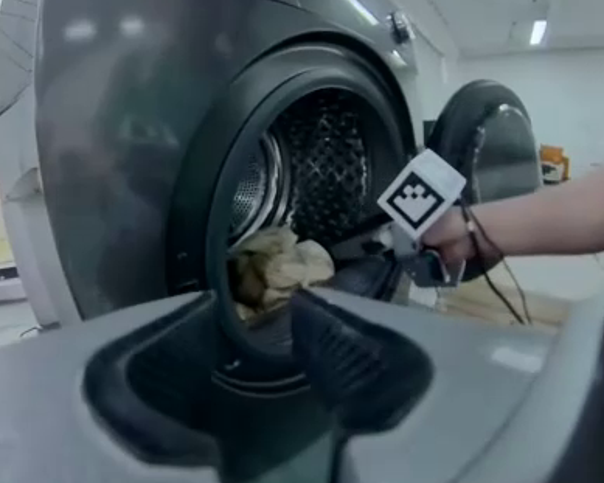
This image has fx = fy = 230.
From where this photo was taken, how far away is the point at (219,233)?
Options: 12 centimetres | 18 centimetres | 27 centimetres | 40 centimetres
18 centimetres
depth from camera for the point at (256,16)
Options: 28 centimetres | 13 centimetres | 6 centimetres
13 centimetres
In this picture, how far from the camera is the point at (418,269)?
Options: 31 centimetres | 59 centimetres
31 centimetres
I'm trying to figure out how much farther back the point at (374,162) is than the point at (138,204). Any idea?
Options: 33 centimetres | 58 centimetres | 100 centimetres | 173 centimetres
33 centimetres
Which has the lower depth value, the point at (443,42) or the point at (202,138)?
Options: the point at (443,42) | the point at (202,138)
the point at (202,138)
The point at (256,16) is how far from the point at (443,42)?
Options: 793 centimetres | 556 centimetres
556 centimetres
